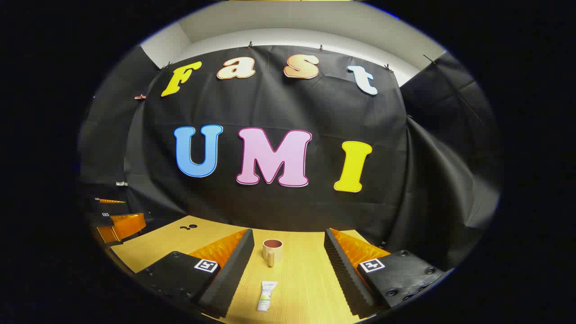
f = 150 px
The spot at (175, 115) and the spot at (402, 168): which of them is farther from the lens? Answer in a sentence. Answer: Of the spot at (175, 115) and the spot at (402, 168), the more distant from the viewpoint is the spot at (402, 168).
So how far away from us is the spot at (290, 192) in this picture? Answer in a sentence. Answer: From where the picture was taken, the spot at (290, 192) is about 0.725 metres away.
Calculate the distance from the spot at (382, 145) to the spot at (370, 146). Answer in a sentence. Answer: The straight-line distance between the spot at (382, 145) and the spot at (370, 146) is 0.092 metres.
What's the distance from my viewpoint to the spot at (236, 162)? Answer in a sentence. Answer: In camera coordinates, the spot at (236, 162) has a depth of 0.691 metres.
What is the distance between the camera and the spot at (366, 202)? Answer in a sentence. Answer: From the viewpoint of this photo, the spot at (366, 202) is 0.735 metres away.
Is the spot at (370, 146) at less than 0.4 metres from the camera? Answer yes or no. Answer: no
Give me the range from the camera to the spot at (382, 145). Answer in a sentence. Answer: The image puts the spot at (382, 145) at a depth of 0.712 metres.
